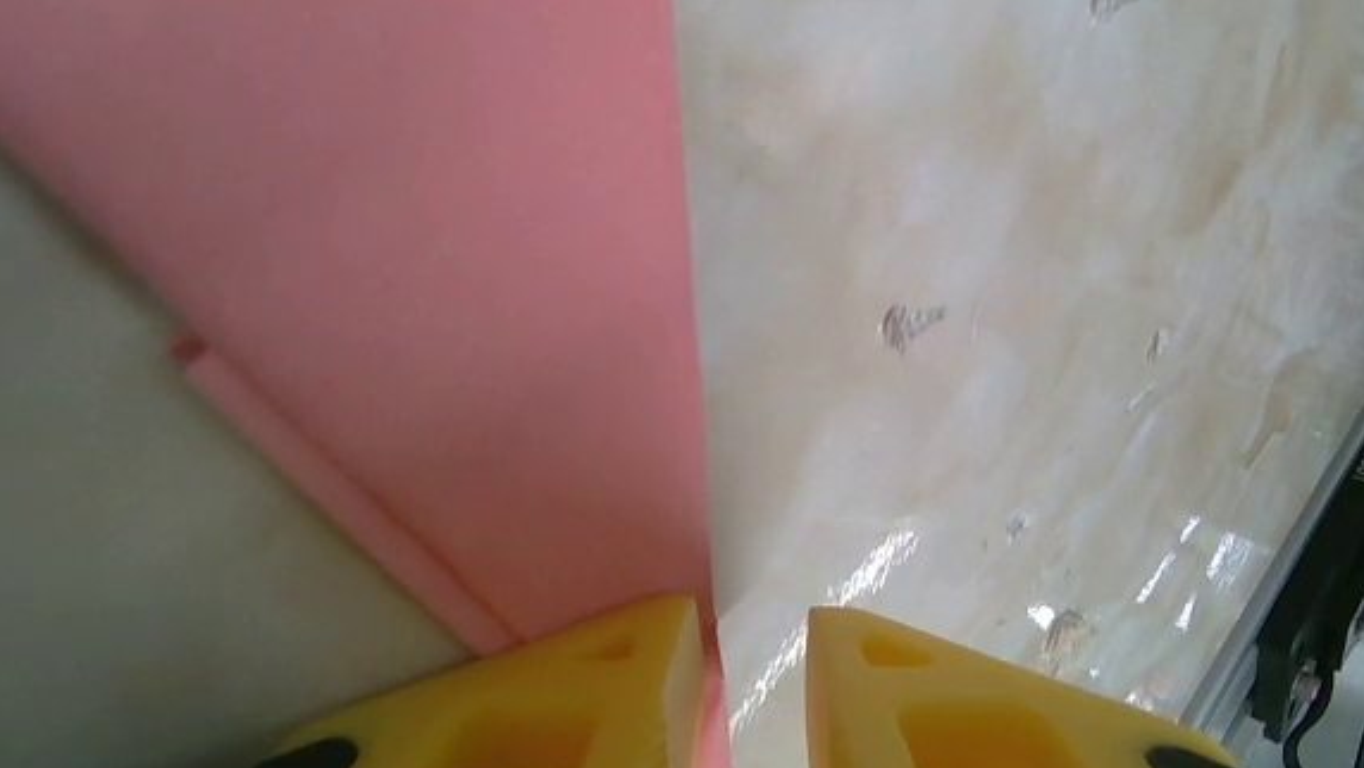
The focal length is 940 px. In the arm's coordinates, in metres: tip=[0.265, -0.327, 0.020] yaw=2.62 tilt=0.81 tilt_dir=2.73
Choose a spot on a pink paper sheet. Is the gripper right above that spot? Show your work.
Pink paper sheet: at (337, 22)
Where the gripper would land: (707, 619)
Offset right in the image ≈ -0.030 m
Offset up in the image ≈ 0.061 m
Image right, in the arm's axes = (cos(yaw), sin(yaw)) = (cos(2.62), sin(2.62)) = (-0.867, 0.498)
Image up, in the arm's axes = (-sin(yaw), cos(yaw)) = (-0.498, -0.867)
Move = offset right × image right + offset up × image up = -0.030 × (-0.867, 0.498) + 0.061 × (-0.498, -0.867) = (-0.004, -0.068) m
Target = tip + move = (0.265, -0.327) + (-0.004, -0.068) = (0.261, -0.395) m
Distance to move = √((-0.004)² + (-0.068)²) = 0.068 m
Lined up (within 0.02 m)? 0.068 ≥ 0.02, so no
